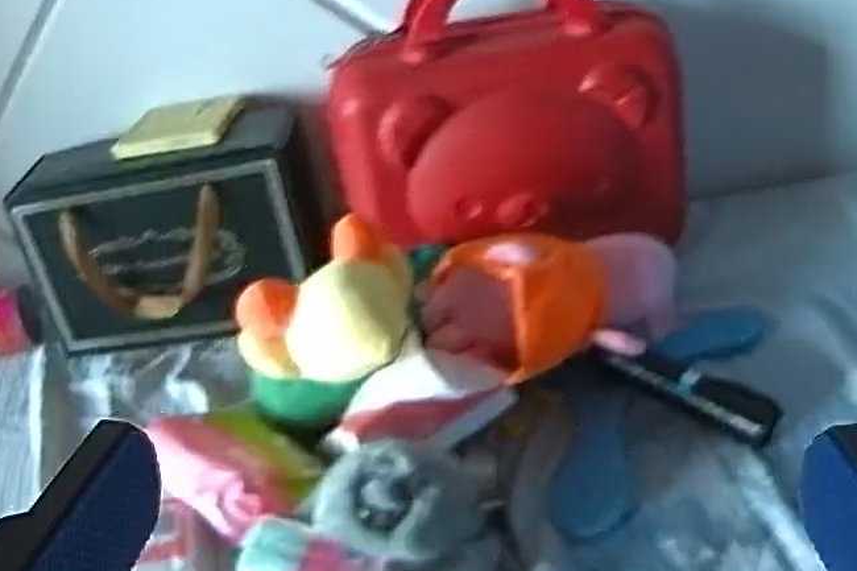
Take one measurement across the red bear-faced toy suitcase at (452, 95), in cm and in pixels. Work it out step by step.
Actual span ≈ 28.3 cm
Opposite edges: (327, 98), (679, 92)
Apparent span = √((679 - 327)² + (98 - 92)²) = 352 px
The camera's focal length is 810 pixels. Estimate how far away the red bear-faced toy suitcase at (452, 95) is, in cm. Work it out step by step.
Depth = focal length · actual span / apparent span = 810 · 28.3 / 352 = 65.1 cm
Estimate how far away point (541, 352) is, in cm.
52.4
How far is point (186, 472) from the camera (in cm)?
47.4
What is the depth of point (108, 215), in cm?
65.8
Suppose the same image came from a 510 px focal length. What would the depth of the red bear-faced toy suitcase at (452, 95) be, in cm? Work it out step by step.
Depth = focal length · actual span / apparent span = 510 · 28.3 / 352 = 41.0 cm
